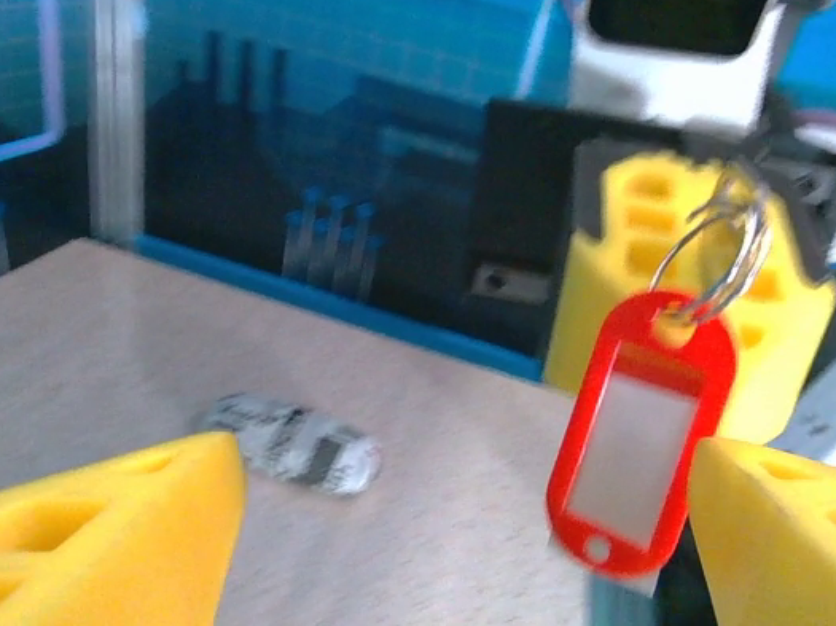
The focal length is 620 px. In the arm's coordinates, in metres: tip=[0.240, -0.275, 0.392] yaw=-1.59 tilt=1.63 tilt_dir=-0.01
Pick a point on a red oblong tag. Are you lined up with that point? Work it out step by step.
Red oblong tag: pixel (639, 443)
Spot straight below the gripper: below the picture
Offset right in the picture: about 0.030 m
Offset up in the picture: about 0.011 m
Picture right, in the arm's axes = (cos(yaw), sin(yaw)) = (cos(-1.59), sin(-1.59)) = (-0.019, -1.000)
Picture up, in the arm's axes = (-sin(yaw), cos(yaw)) = (1.000, -0.019)
Move = offset right * picture right + offset up * picture up = 0.030 * (-0.019, -1.000) + 0.011 * (1.000, -0.019) = (0.010, -0.030) m
Target = tip + move = (0.240, -0.275) + (0.010, -0.030) = (0.250, -0.305) m
Length of the move = sqrt(0.010^2 + (-0.030)^2) = 0.032 m
Lined up (within 0.02 m)? 0.032 >= 0.02, so no
